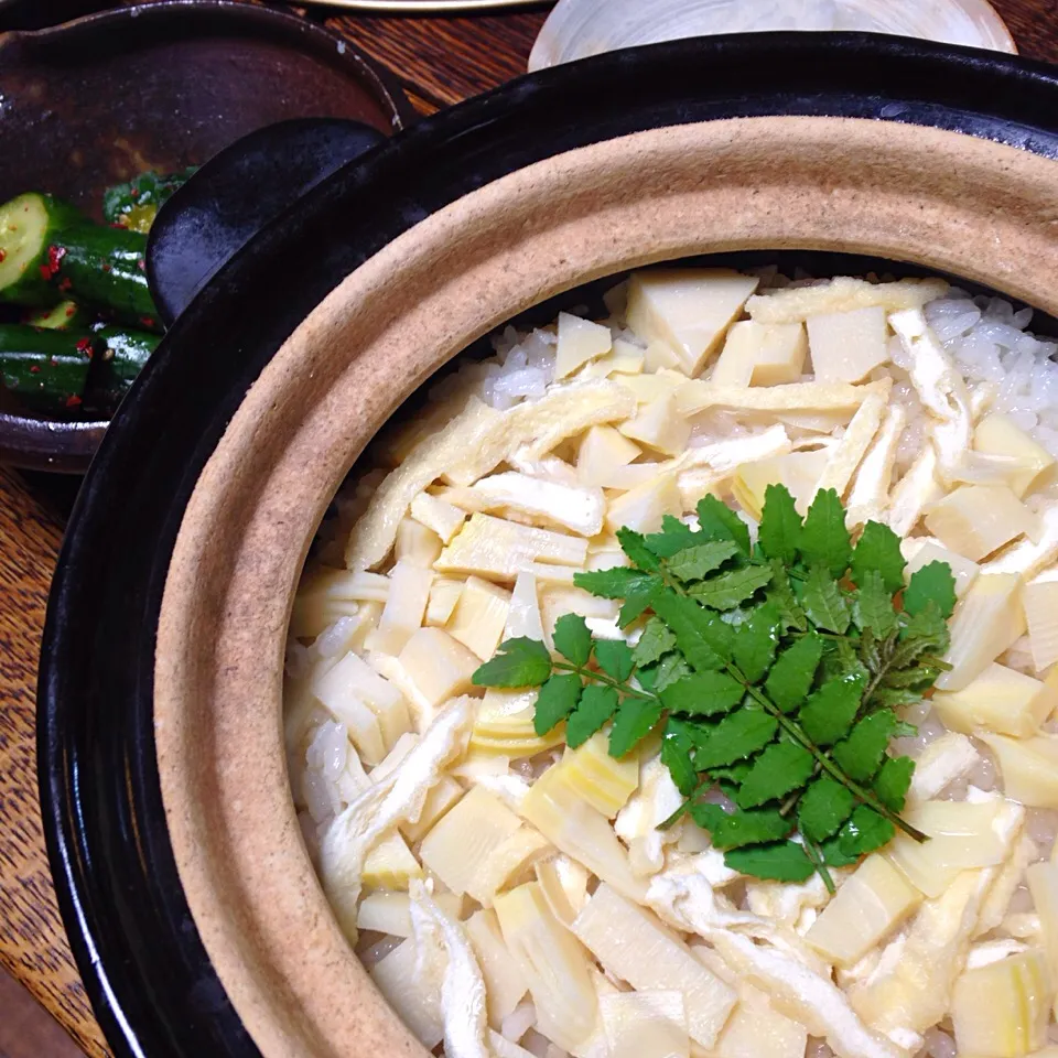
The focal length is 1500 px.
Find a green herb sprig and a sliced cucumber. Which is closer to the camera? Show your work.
Green herb sprig: at (758, 677), depth ≈ 27.4 cm
Sliced cucumber: at (117, 365), depth ≈ 39.9 cm
Comparison: 27.4 < 39.9
Closer: green herb sprig
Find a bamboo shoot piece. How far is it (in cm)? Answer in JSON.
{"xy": [654, 960], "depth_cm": 26.8}
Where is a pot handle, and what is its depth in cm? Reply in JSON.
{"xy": [241, 200], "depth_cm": 32.4}
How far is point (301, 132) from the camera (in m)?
0.330
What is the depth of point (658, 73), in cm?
28.9
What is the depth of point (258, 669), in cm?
27.5
